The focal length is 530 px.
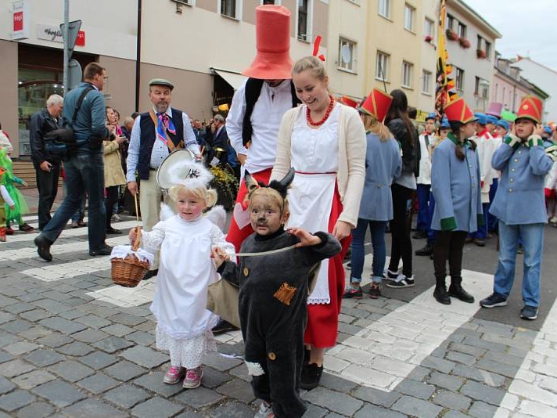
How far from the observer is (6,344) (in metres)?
3.80

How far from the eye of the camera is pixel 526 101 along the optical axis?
513cm

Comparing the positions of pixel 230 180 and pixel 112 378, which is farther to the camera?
pixel 230 180

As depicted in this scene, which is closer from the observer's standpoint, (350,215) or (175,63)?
(350,215)

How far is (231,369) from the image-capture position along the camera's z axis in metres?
3.58

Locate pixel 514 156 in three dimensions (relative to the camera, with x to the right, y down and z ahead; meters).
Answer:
(2.30, -0.51, 5.24)

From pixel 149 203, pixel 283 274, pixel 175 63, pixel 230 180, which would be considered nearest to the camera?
pixel 283 274

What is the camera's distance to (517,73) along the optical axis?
53801 millimetres

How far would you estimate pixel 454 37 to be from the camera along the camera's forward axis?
115 feet

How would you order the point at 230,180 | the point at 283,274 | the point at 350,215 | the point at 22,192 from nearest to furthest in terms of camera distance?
the point at 283,274
the point at 350,215
the point at 230,180
the point at 22,192

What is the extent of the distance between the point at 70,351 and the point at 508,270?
402 cm

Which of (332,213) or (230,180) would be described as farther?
(230,180)

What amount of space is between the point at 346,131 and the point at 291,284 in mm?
1147

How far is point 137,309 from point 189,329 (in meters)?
1.63

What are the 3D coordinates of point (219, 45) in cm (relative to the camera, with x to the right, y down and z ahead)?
(-212, -589, 1905)

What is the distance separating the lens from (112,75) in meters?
15.4

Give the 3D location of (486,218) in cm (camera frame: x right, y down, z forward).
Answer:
(357, 15, 920)

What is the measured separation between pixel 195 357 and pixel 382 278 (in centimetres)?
311

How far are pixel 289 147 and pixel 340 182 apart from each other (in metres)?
0.43

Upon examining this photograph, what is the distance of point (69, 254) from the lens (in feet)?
21.9

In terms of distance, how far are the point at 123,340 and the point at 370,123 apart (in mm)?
3159

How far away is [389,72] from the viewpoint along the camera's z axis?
29.7m

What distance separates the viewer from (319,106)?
11.0 feet
